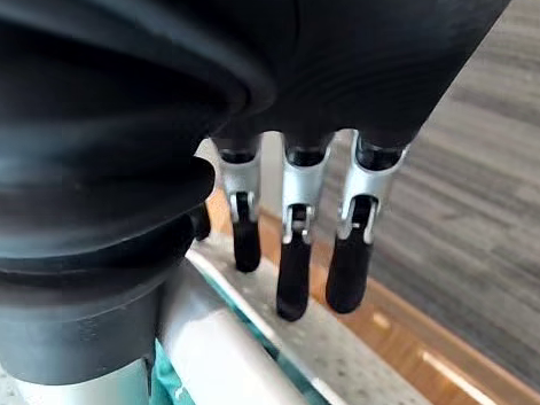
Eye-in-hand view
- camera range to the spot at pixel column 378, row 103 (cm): 7.8
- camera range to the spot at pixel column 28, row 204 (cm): 4.8
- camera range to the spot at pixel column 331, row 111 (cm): 8.0
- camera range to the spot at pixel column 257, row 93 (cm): 6.7
